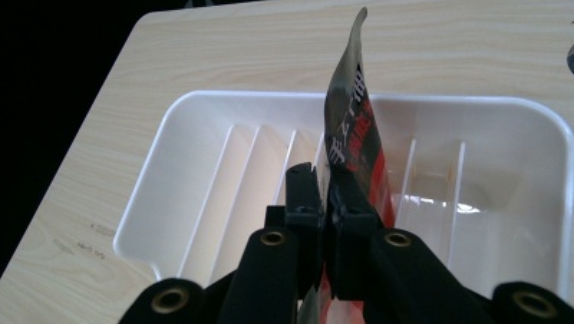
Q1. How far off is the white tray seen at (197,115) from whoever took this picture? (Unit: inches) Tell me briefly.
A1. Estimated at 9.3 inches.

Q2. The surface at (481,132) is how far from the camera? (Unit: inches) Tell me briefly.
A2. It's roughly 6.4 inches from the lens.

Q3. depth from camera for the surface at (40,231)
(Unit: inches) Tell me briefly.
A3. Roughly 15.2 inches from the viewpoint.

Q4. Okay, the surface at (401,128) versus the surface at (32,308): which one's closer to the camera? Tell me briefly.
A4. Closer: the surface at (401,128)

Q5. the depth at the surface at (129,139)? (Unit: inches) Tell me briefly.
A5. That's 15.1 inches.

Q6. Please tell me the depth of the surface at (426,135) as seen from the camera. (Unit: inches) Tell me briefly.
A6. Estimated at 7.1 inches.

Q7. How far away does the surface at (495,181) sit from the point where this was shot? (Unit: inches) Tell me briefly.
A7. I'd estimate 7.7 inches.

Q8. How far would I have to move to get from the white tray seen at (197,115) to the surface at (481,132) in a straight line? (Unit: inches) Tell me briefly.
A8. Roughly 7.3 inches.

